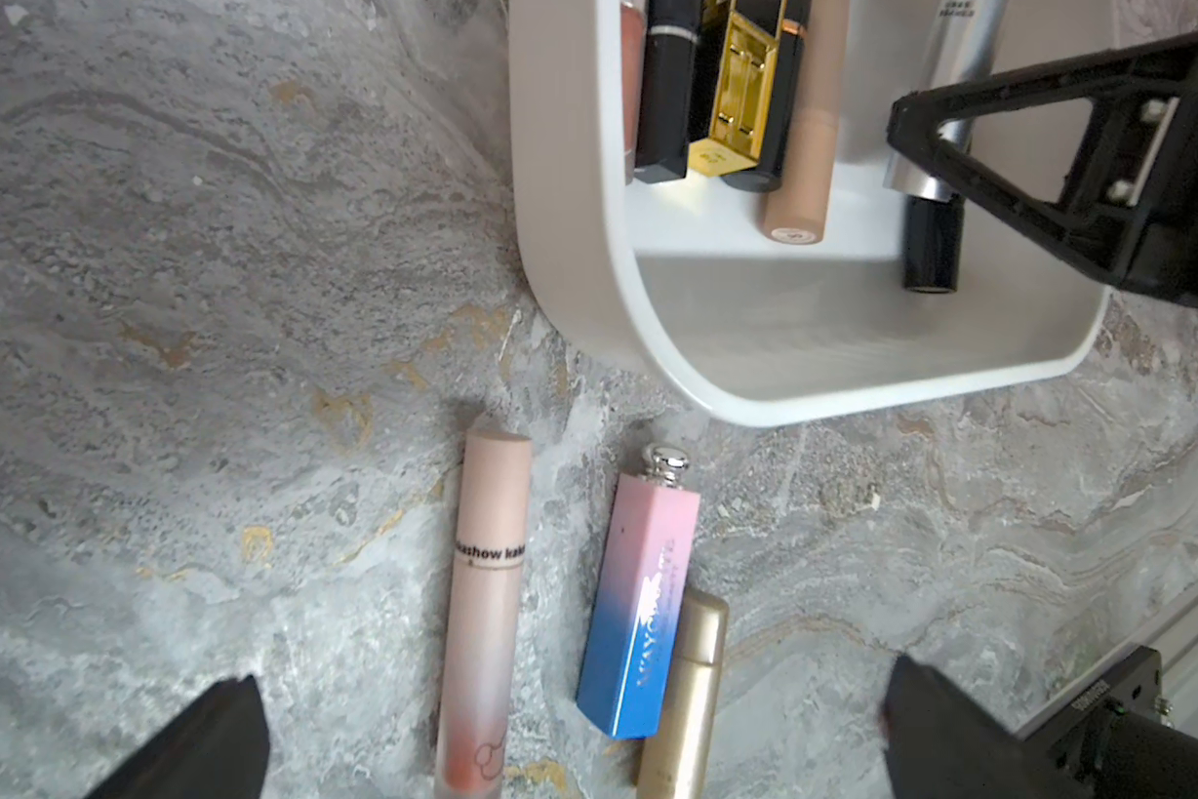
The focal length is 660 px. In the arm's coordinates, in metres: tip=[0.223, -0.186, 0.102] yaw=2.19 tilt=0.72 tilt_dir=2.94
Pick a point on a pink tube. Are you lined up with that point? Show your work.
Pink tube: at (484, 632)
Going straight down, the gripper lands at: (386, 535)
Error right in the image ≈ 0.020 m
Error up in the image ≈ -0.023 m
Image right, in the arm's axes = (cos(yaw), sin(yaw)) = (cos(2.19), sin(2.19)) = (-0.580, 0.814)
Image up, in the arm's axes = (-sin(yaw), cos(yaw)) = (-0.814, -0.580)
Move = error right × image right + error up × image up = 0.020 × (-0.580, 0.814) + (-0.023) × (-0.814, -0.580) = (0.007, 0.030) m
Goal = tip + move = (0.223, -0.186) + (0.007, 0.030) = (0.230, -0.156) m
Distance to move = √(0.007² + 0.030²) = 0.031 m
Lined up (within 0.02 m)? 0.031 ≥ 0.02, so no
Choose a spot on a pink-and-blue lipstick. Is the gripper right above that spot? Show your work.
Pink-and-blue lipstick: at (640, 598)
Going straight down, the gripper lands at: (386, 535)
Error right in the image ≈ 0.069 m
Error up in the image ≈ -0.024 m
Image right, in the arm's axes = (cos(yaw), sin(yaw)) = (cos(2.19), sin(2.19)) = (-0.580, 0.814)
Image up, in the arm's axes = (-sin(yaw), cos(yaw)) = (-0.814, -0.580)
Move = error right × image right + error up × image up = 0.069 × (-0.580, 0.814) + (-0.024) × (-0.814, -0.580) = (-0.020, 0.070) m
Goal = tip + move = (0.223, -0.186) + (-0.020, 0.070) = (0.203, -0.116) m
Distance to move = √((-0.020)² + 0.070²) = 0.073 m
Lined up (within 0.02 m)? 0.073 ≥ 0.02, so no
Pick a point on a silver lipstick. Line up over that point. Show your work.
Silver lipstick: at (972, 22)
Going straight down, the gripper lands at: (386, 535)
Error right in the image ≈ 0.192 m
Error up in the image ≈ 0.149 m
Image right, in the arm's axes = (cos(yaw), sin(yaw)) = (cos(2.19), sin(2.19)) = (-0.580, 0.814)
Image up, in the arm's axes = (-sin(yaw), cos(yaw)) = (-0.814, -0.580)
Move = error right × image right + error up × image up = 0.192 × (-0.580, 0.814) + 0.149 × (-0.814, -0.580) = (-0.233, 0.070) m
Goal = tip + move = (0.223, -0.186) + (-0.233, 0.070) = (-0.010, -0.116) m
Distance to move = √((-0.233)² + 0.070²) = 0.243 m
Lined up already (within 0.02 m)? 0.243 ≥ 0.02, so no
